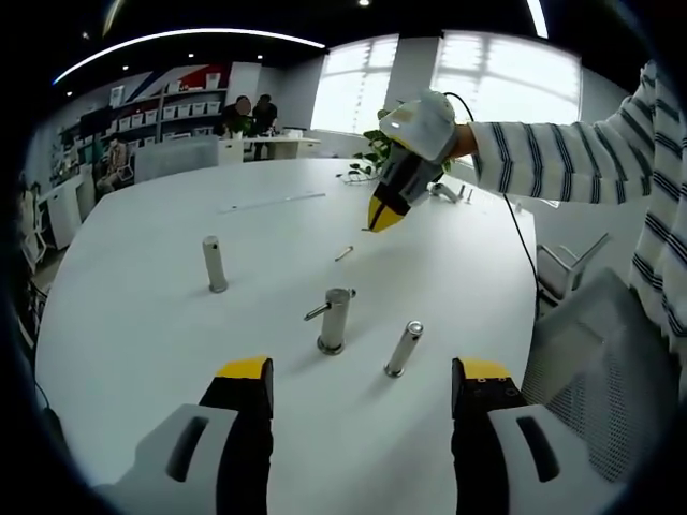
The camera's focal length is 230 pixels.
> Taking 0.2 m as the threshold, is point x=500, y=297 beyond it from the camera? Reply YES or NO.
YES.
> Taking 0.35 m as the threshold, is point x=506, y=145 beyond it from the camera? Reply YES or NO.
NO.
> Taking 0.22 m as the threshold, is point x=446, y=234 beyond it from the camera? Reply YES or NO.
YES.
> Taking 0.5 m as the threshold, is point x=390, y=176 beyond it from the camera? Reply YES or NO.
NO.
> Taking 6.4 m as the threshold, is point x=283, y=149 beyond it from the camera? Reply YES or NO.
NO.
